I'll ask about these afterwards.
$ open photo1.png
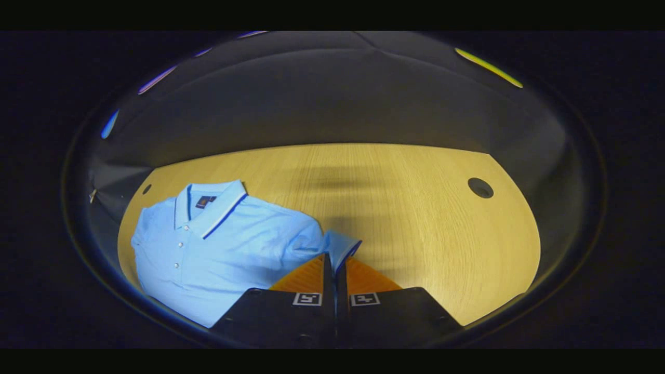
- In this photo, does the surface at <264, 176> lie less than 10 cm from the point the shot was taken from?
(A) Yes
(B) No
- B
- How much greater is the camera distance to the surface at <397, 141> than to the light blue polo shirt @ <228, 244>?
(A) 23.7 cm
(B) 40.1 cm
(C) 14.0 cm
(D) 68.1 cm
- C
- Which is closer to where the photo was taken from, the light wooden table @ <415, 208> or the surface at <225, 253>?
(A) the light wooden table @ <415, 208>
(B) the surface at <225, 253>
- B
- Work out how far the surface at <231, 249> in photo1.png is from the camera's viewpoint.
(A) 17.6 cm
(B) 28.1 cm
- A
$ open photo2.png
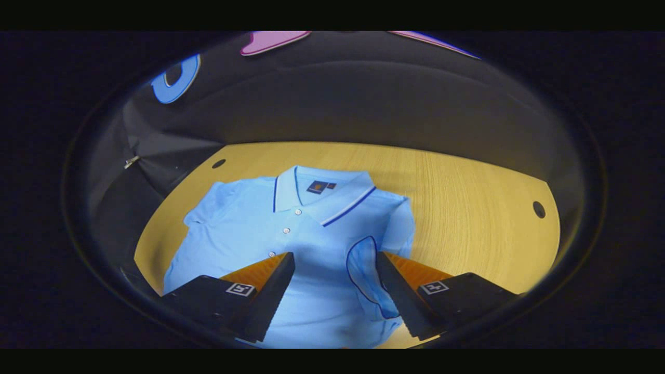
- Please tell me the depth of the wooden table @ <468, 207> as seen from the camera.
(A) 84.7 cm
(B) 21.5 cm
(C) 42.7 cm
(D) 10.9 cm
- B
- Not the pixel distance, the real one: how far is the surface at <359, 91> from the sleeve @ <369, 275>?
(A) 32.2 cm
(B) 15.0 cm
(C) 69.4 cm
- A
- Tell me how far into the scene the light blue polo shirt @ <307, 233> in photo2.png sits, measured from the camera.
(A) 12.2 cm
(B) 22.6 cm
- B
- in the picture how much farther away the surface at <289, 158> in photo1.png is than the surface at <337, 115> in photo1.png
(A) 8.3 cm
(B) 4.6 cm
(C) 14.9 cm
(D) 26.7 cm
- B
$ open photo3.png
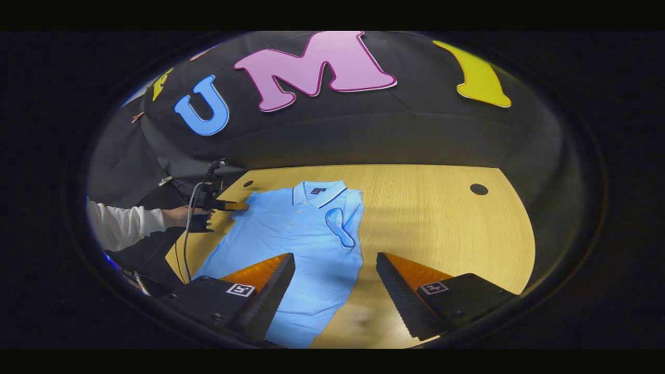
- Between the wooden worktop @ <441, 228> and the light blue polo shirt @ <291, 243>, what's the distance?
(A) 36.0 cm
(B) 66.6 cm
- A
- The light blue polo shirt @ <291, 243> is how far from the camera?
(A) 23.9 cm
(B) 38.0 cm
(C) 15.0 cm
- B
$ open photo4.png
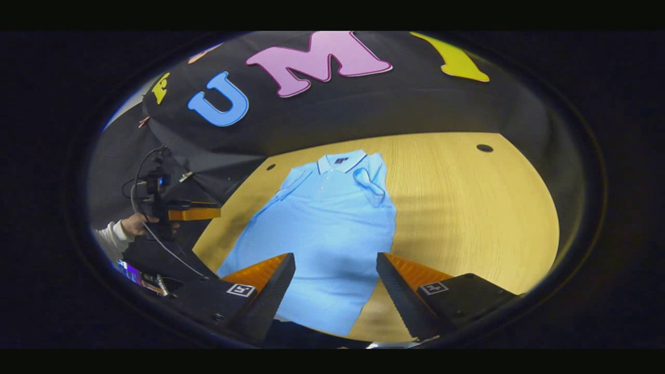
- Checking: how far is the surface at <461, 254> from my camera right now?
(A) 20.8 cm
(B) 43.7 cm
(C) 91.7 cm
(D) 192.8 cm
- A
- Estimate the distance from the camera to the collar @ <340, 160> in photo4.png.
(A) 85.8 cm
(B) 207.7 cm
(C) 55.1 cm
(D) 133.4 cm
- C
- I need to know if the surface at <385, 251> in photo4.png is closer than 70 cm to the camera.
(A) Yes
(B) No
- A
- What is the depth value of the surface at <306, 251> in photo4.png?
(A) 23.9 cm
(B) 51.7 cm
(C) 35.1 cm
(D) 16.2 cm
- C
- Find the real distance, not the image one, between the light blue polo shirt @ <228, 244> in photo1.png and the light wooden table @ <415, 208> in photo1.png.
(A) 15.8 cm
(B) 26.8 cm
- B
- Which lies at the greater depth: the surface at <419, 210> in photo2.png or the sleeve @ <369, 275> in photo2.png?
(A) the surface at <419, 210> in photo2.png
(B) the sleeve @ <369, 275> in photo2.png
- A
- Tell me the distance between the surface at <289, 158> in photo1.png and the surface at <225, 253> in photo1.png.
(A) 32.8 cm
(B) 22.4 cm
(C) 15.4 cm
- B
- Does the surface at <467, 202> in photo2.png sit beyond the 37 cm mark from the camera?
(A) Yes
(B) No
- B
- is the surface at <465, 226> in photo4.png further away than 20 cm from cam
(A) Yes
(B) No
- A
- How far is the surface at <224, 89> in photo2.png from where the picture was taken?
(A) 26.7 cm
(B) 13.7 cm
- A
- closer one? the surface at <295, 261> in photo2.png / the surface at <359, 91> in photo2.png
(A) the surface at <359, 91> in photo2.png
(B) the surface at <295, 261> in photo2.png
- B
